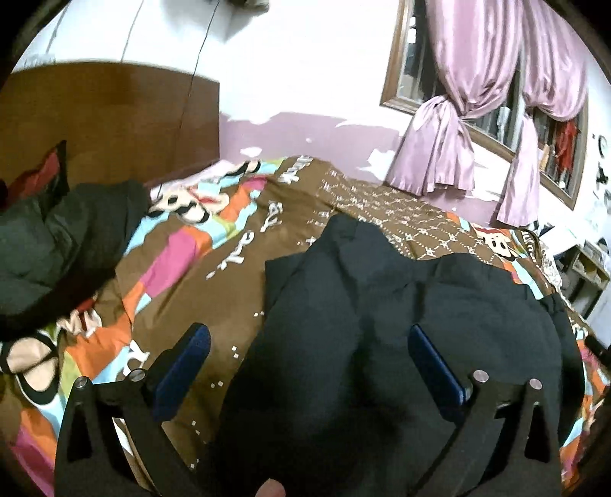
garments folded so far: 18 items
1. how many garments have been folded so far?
18 items
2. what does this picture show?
a gripper is over a bed with a colourful cartoon-print blanket and a large dark cloth item on it, with pinkish curtains tied back at a window behind.
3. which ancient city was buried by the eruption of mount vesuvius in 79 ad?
pompeii
4. Find the distance between the surface at 416,156 and the colourful cartoon-print blanket at pixel 214,290. A rough figure will do. Reply in plain English.
approx 111cm
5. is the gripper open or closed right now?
the gripper is open, with its jaws spread apart.
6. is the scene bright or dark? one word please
bright
7. What's the distance to the surface at 416,156 from the camera position? A rough figure will do. Reply in plain English.
About 101cm.
